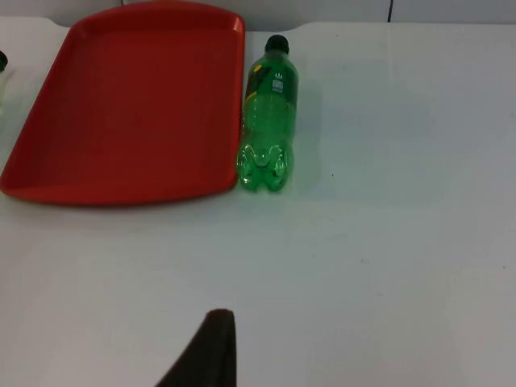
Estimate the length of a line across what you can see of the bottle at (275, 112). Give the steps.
True size ≈ 5.6 cm
Edge pixels: (243, 111), (295, 114)
Size in pixels = √((295 − 243)² + (114 − 111)²) = 52 px
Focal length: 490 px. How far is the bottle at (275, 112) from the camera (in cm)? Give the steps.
Depth = focal length × true size ÷ size in pixels = 490 × 5.6 ÷ 52 = 52.8 cm
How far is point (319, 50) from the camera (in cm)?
67.9
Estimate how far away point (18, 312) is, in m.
0.441
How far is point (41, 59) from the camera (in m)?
0.701
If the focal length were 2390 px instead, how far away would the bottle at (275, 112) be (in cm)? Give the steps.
Depth = focal length × true size ÷ size in pixels = 2390 × 5.6 ÷ 52 = 257.4 cm
